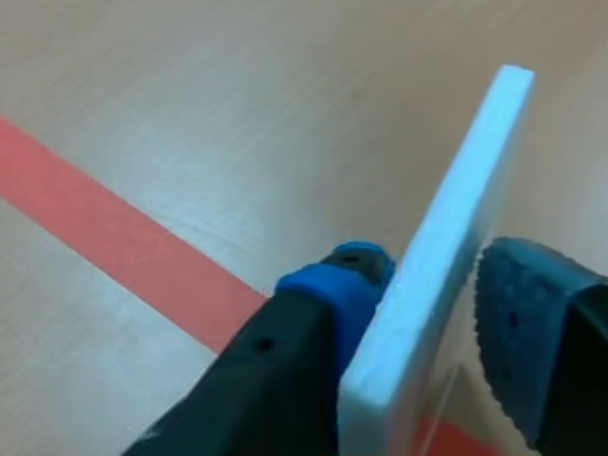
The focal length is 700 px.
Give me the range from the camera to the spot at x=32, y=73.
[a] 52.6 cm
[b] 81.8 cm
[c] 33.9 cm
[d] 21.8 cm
d
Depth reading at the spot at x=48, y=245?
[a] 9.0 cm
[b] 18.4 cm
b
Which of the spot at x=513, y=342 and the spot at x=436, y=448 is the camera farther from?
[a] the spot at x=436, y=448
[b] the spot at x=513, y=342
a
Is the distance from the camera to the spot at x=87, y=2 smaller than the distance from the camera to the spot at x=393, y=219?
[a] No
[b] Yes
a
